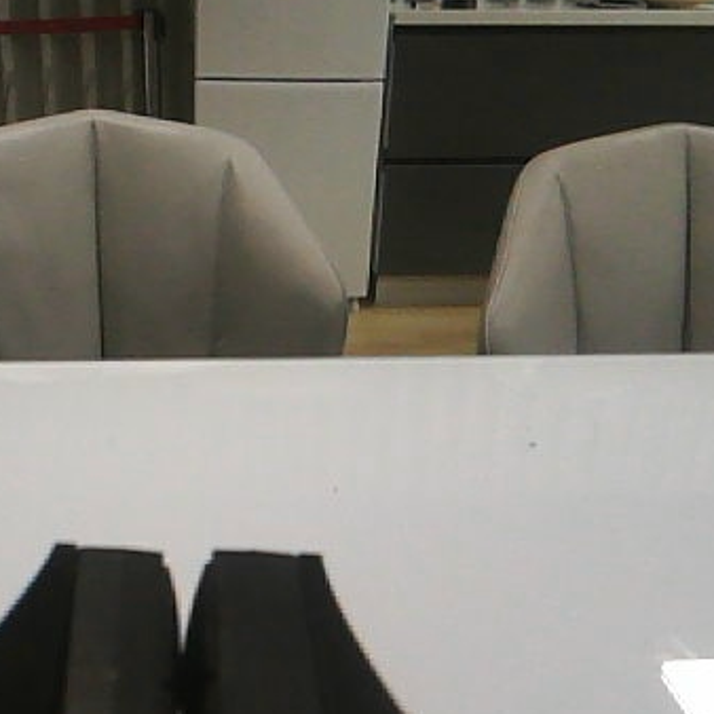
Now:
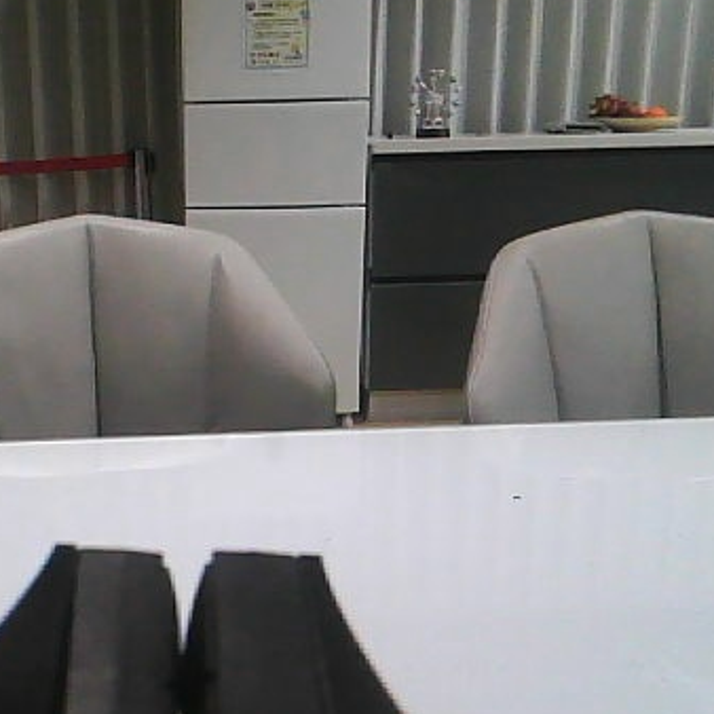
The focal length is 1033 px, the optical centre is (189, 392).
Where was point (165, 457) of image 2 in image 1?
[170, 386]
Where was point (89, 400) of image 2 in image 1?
[92, 310]
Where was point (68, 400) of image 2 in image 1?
[70, 310]
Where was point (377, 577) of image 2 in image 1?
[383, 539]
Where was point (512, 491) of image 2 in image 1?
[526, 434]
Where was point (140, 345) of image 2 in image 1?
[146, 252]
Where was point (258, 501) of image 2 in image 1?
[264, 443]
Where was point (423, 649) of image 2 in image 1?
[429, 627]
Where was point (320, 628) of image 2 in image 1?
on the gripper
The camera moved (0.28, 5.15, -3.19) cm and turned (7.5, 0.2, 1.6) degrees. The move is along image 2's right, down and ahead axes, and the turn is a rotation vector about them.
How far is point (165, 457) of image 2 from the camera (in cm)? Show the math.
In image 1: (170, 386)
Lens distortion: small
With the camera's turn undone = (170, 386) rotated by (-7.5, -0.2, -1.6) degrees = (168, 522)
Disparity in y = 522 - 457 = 65 px
Pixels from centre = 522 - 392 = 130 px
Depth = (focal length · move down - pixels from centre · move ahead) / disparity = (1033 · 5.15 - 130 · (-3.19)) / 65 = (5319.95 - (-414.7)) / 65 = 5734.65 / 65 = 88.2 cm
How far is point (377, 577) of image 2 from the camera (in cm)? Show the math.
In image 1: (383, 539)
Lens distortion: small
With the camera's turn undone = (383, 539) rotated by (-7.5, -0.2, -1.6) degrees = (391, 675)
Disparity in y = 675 - 577 = 98 px
Pixels from centre = 675 - 392 = 283 px
Depth = (focal length · move down - pixels from centre · move ahead) / disparity = (1033 · 5.15 - 283 · (-3.19)) / 98 = (5319.95 - (-902.77)) / 98 = 6222.72 / 98 = 63.5 cm
